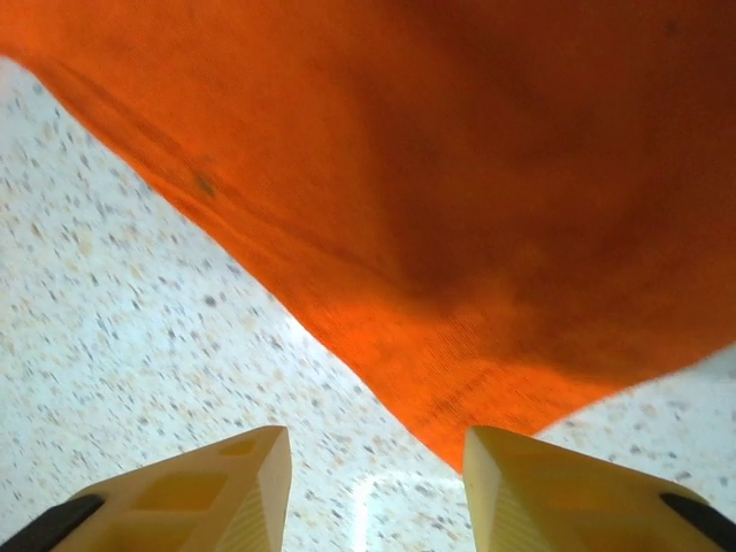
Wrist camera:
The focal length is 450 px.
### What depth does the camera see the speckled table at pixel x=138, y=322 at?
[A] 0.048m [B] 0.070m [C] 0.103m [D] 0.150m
D

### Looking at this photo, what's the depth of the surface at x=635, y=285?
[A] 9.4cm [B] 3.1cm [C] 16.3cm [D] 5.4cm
A

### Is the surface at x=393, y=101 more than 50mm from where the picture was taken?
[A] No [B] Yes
B

